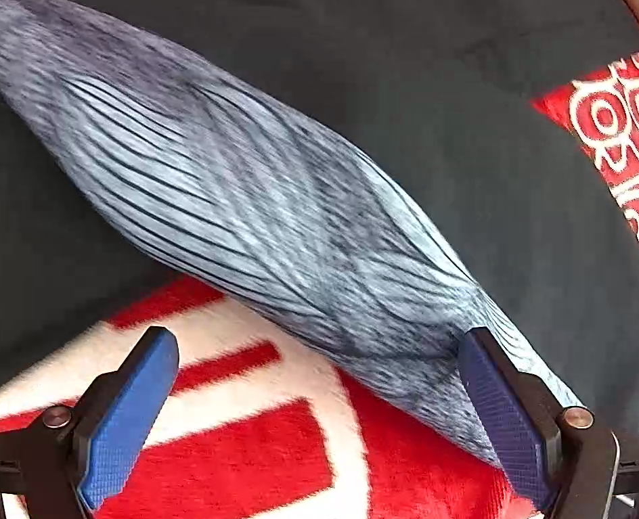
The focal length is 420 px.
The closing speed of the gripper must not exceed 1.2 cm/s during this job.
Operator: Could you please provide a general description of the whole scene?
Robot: A long grey item with dark curved lines stretches diagonally across the view, over black fabric and a red cloth with white designs. Two gripper fingers with blue textured pads are visible near the lower left and lower right. Another area of red with white designs appears at the upper right.
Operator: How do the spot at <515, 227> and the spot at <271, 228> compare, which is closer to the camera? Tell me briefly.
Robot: The nearer one is the spot at <271, 228>.
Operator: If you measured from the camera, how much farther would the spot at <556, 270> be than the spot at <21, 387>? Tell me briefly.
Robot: The spot at <556, 270> is farther by 4cm.
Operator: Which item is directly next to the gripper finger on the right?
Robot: The grey item with dark lines
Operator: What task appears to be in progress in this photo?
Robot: Handling a soft fabric item
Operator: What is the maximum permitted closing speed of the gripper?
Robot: The maximum permitted closing speed is 1.2 cm/s.
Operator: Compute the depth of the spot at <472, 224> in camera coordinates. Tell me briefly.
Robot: Around 12cm.
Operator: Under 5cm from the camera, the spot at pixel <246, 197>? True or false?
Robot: False
